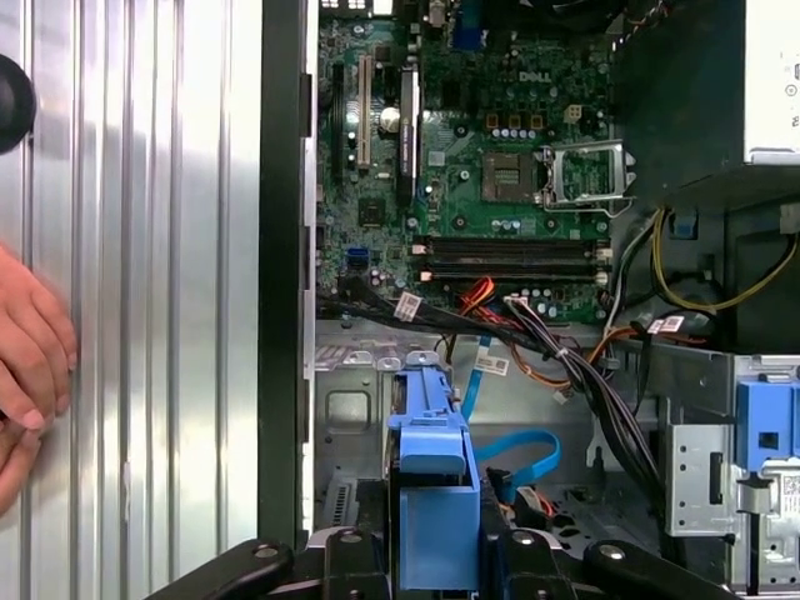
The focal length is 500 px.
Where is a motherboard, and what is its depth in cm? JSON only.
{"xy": [438, 124], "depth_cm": 40.0}
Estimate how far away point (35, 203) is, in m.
0.403
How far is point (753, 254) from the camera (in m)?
0.390
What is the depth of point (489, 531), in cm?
12.5
